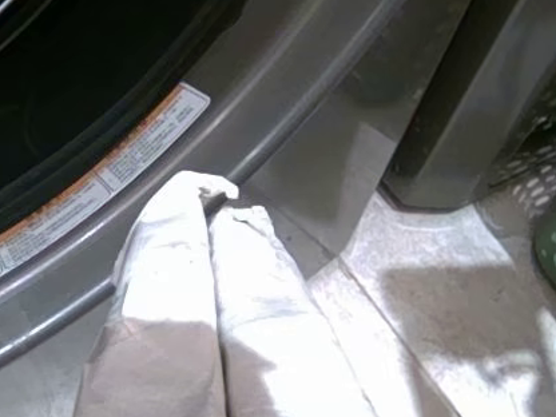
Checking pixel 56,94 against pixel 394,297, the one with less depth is pixel 56,94.
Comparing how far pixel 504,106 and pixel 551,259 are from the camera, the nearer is pixel 504,106.
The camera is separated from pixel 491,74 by twenty-six inches.
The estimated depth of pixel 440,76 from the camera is twenty-seven inches.
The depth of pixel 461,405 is thirty inches.
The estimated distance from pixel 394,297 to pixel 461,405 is four inches.
